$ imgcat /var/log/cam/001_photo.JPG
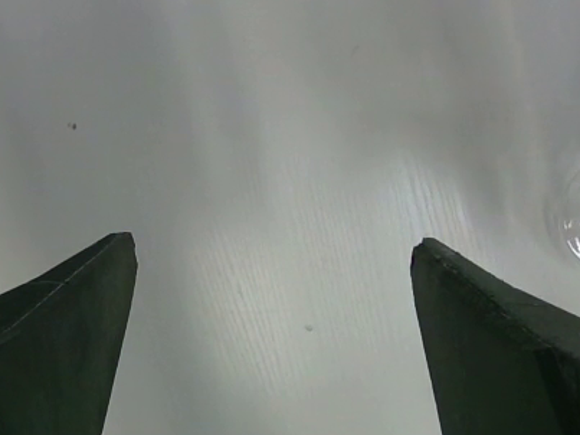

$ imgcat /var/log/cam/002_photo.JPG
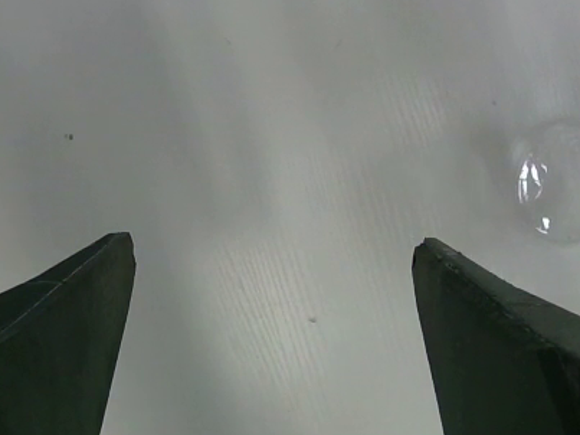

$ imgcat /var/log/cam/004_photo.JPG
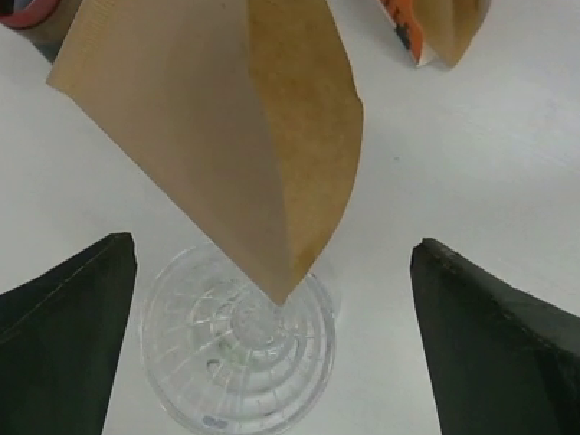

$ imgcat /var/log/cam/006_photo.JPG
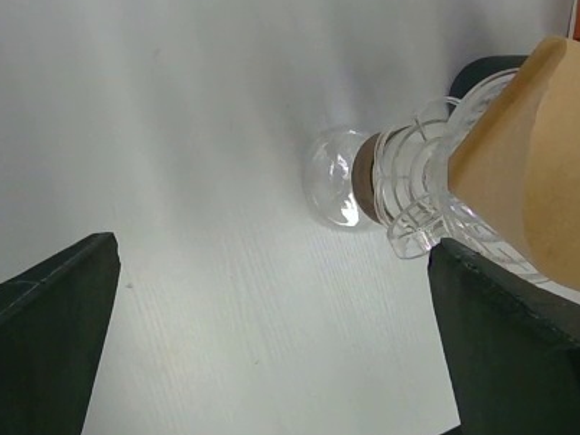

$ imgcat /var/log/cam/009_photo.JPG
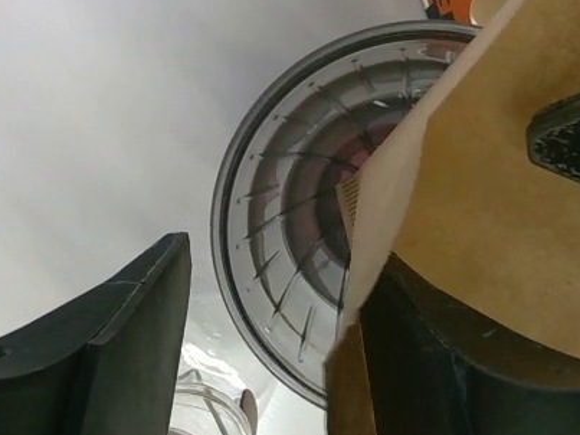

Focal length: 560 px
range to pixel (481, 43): 4.9 in
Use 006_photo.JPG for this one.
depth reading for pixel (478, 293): 4.5 in
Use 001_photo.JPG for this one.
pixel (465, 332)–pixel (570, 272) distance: 12.9 in
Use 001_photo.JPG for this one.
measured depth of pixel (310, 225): 13.9 in
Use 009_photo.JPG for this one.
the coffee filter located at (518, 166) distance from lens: 5.0 in
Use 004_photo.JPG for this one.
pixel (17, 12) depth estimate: 16.5 in
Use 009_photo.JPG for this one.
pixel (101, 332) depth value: 3.3 in
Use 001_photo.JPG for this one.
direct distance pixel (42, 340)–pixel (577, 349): 3.2 in
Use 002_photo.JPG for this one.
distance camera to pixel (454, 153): 14.7 in
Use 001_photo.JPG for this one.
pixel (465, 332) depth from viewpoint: 4.3 in
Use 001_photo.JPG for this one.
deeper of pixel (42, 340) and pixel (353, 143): pixel (353, 143)
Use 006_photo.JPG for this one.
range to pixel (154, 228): 16.8 in
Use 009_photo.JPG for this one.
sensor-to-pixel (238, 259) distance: 6.0 in
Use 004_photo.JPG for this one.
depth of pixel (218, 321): 19.8 in
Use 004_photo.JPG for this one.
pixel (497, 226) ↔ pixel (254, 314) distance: 8.7 in
